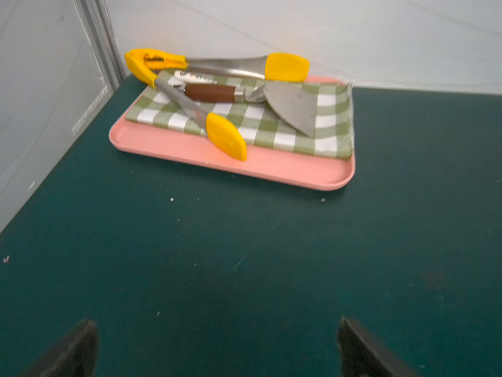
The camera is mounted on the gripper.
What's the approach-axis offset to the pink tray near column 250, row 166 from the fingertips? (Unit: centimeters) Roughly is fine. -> roughly 20 centimeters
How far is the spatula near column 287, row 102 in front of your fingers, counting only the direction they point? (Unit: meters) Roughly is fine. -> roughly 0.29 meters
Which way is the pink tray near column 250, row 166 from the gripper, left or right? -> right
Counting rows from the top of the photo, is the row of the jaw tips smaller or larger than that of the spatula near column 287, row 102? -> larger
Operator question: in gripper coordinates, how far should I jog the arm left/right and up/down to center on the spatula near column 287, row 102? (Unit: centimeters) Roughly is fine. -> right by 9 centimeters and up by 5 centimeters
